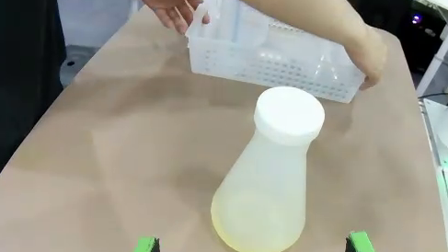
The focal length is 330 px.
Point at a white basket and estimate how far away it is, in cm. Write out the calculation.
Position in the image: (287, 63)
Edges: (192, 23), (351, 99)
Size in the image = √((351 − 192)² + (99 − 23)²) = 176 px
True size ≈ 28.3 cm
Depth = focal length × true size / size in the image = 330 × 28.3 / 176 = 53.1 cm
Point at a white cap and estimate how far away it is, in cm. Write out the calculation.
Position in the image: (289, 116)
Edges: (256, 106), (322, 125)
Size in the image = √((322 − 256)² + (125 − 106)²) = 69 px
True size ≈ 4.9 cm
Depth = focal length × true size / size in the image = 330 × 4.9 / 69 = 23.4 cm
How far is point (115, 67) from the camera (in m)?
0.511
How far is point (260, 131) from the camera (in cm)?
24.3
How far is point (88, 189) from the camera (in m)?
0.358
